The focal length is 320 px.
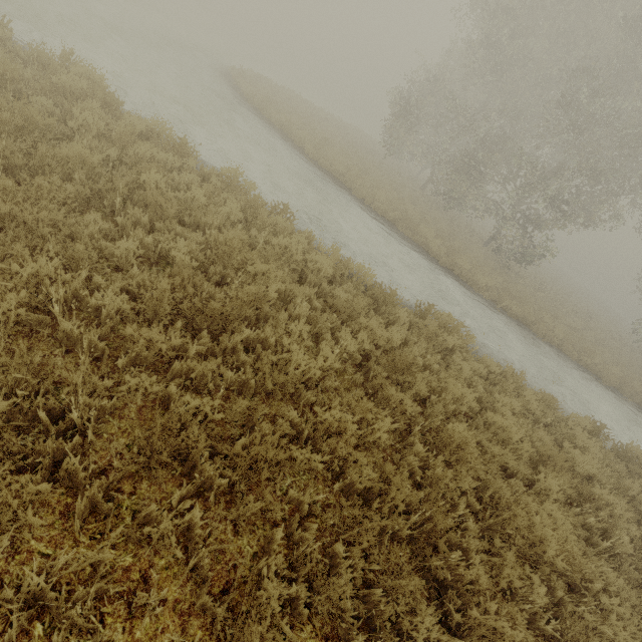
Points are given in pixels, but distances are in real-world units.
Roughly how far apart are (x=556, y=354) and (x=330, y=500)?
1411cm

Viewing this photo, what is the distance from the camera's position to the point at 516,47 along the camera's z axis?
1603 centimetres

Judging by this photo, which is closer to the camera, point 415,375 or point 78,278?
point 78,278

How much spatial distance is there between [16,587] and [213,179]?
282 inches

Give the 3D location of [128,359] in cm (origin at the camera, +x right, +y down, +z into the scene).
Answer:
(-203, 41, 340)

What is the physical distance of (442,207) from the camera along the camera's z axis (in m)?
22.9

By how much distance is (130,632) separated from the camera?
2.19 m

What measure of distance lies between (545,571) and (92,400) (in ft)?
19.5

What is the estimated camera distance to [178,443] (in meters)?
2.82

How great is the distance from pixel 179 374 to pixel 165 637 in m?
2.17

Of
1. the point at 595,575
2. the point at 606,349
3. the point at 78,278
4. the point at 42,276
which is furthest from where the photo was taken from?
the point at 606,349

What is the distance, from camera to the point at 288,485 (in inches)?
138

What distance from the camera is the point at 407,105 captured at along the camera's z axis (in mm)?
20547

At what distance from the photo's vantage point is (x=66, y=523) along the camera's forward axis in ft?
7.88

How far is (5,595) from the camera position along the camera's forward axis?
1.94 metres

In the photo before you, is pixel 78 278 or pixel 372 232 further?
pixel 372 232

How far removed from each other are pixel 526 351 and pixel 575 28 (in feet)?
56.4

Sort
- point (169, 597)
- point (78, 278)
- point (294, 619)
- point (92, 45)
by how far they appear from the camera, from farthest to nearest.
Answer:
point (92, 45) > point (78, 278) > point (294, 619) > point (169, 597)

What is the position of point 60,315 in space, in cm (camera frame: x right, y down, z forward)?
(-279, -6, 344)

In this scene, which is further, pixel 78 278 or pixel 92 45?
pixel 92 45

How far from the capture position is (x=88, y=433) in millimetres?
2623

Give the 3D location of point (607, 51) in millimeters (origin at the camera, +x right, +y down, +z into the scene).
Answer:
(13285, -12494, 14891)

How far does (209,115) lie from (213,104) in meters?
1.86
